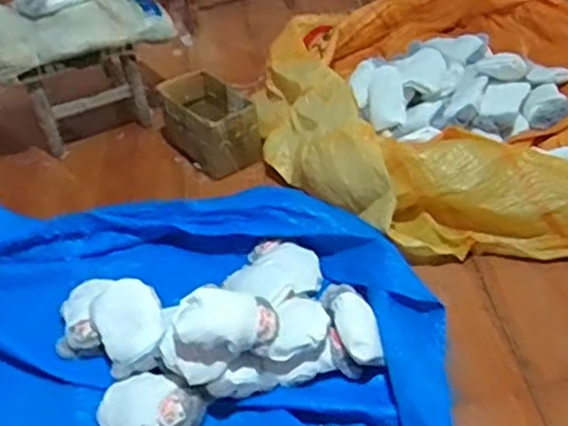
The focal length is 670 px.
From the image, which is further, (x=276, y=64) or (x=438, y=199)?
(x=276, y=64)

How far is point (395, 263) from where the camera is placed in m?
1.258

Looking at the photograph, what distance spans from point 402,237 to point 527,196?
0.868 feet

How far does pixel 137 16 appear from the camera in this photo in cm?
163.0

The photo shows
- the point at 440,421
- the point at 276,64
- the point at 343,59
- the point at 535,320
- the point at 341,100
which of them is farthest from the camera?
the point at 343,59

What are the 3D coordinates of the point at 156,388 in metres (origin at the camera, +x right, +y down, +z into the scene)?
(-0.212, 0.295, 1.140)

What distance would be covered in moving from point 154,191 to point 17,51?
0.413 meters

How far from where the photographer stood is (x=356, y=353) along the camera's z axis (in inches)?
44.76

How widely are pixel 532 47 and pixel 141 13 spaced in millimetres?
1061

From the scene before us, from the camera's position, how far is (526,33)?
186.1 cm

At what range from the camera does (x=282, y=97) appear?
167.7 cm

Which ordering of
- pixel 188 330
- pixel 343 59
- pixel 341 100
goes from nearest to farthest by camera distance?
pixel 188 330 → pixel 341 100 → pixel 343 59

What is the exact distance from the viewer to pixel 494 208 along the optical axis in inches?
51.99

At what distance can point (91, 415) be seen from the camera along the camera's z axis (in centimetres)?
115.6

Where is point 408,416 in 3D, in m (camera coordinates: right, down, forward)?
(0.194, 0.317, 1.013)

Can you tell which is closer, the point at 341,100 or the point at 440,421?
the point at 440,421

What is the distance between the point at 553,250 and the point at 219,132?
78.1 cm

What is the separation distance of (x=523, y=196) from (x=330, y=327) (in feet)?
1.602

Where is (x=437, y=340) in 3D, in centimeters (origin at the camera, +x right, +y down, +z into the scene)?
(27.0, 22.4, 114.9)

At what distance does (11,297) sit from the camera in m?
1.349

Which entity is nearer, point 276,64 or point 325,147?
point 325,147

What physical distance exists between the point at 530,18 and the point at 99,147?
1218mm

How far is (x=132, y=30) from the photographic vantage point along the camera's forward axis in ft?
5.094
